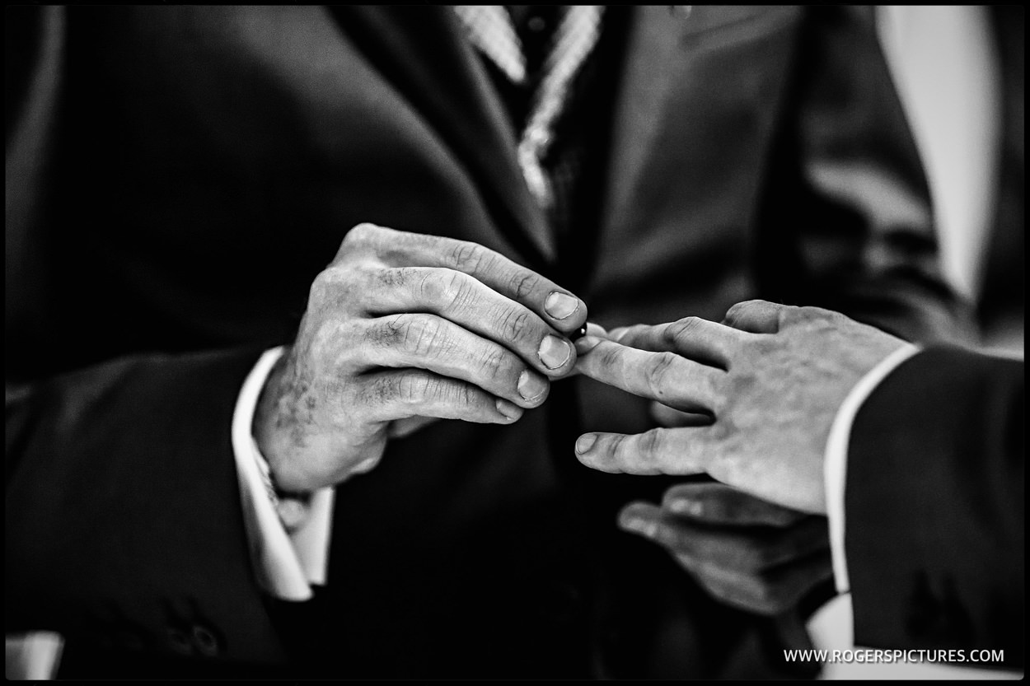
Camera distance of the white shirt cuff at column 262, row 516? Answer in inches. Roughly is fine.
20 inches.
